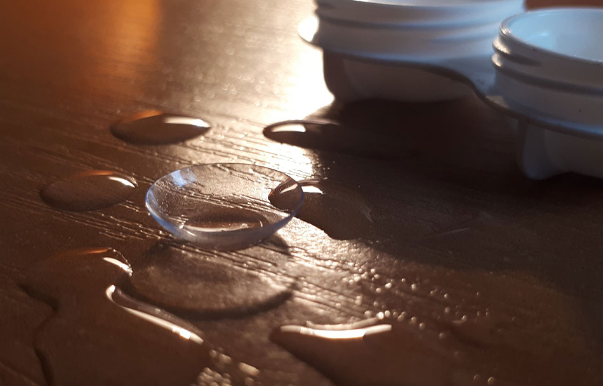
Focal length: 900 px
Give the depth of the transparent contact lens relative to the camera. [centimetres] Digits only.
Answer: 8.1
Say whether point [346, 76] sits closer to the lens than point [253, 237] does. Return a boolean.
Answer: False
Point [414, 88] and the transparent contact lens at pixel [223, 204]: distance (centimetres)? Digits only.
Answer: 3.4
Length of the straight line joining point [253, 237] and point [346, 76] (centimetres)? Digits only.
Answer: 3.6
How far is point [192, 157] from where the picture was taken (centimetres)? Digits only.
Answer: 9.2
From this vantage point, how far off is point [414, 88] (centimetres)? Digits only.
Answer: 10.5
